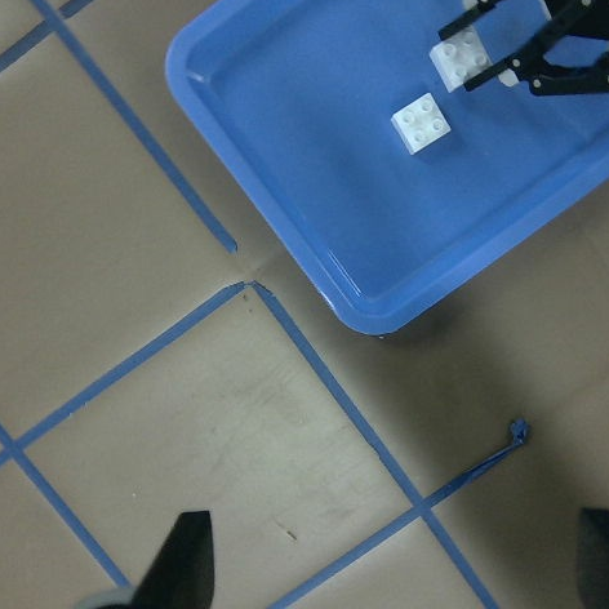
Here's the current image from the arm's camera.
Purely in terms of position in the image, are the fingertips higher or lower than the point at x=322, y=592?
higher

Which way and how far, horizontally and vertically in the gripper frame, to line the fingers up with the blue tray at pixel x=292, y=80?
left: 0.058m / up: 0.195m

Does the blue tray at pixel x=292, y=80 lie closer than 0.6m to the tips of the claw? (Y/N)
Y

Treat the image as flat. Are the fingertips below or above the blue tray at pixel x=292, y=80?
below

